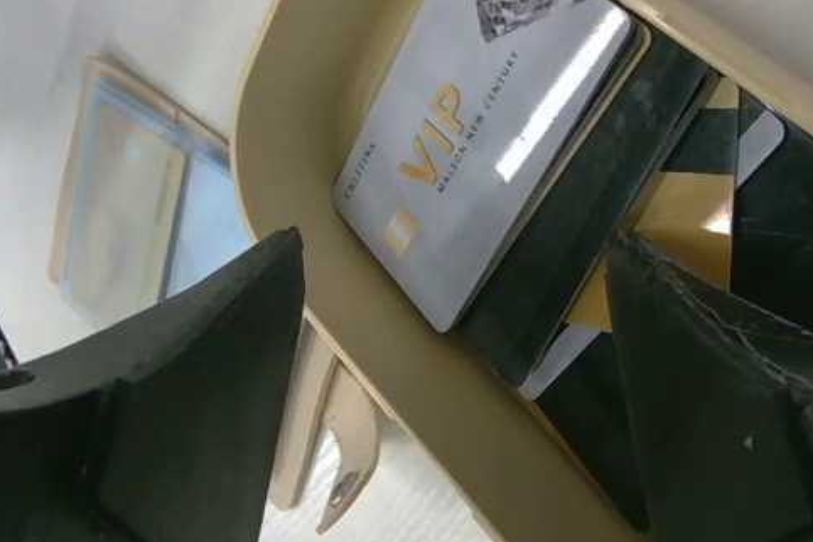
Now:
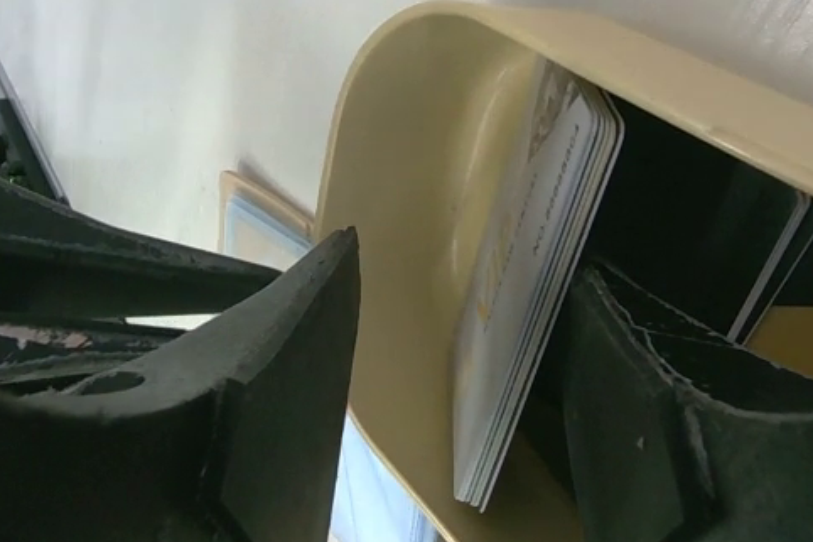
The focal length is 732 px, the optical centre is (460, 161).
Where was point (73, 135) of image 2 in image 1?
out of view
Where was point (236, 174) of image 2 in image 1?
[101, 60]
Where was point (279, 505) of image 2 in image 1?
on the gripper
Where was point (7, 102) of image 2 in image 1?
out of view
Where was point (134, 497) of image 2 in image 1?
on the gripper
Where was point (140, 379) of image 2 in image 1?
on the gripper
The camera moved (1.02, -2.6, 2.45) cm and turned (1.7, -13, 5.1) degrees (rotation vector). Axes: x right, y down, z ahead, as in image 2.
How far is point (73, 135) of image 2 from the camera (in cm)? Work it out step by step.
Same point in image 1: out of view, so can't triangulate
Depth by eye ≈ 45.2 cm
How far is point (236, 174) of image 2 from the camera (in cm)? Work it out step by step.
Same point in image 1: (101, 60)
Lens distortion: small
With the camera's turn undone = (101, 60) rotated by (-1.7, 13, -5.1) degrees = (284, 112)
Disparity in y = 112 − 174 = -62 px
Pixels from centre = 112 − 161 = -49 px
Depth = (focal length × move down − pixels from centre × move ahead) / disparity = (732 × (-2.6) − (-49) × 2.45) / (-62) = (-1903.2 − (-120.05)) / (-62) = -1783.15 / (-62) = 28.8 cm
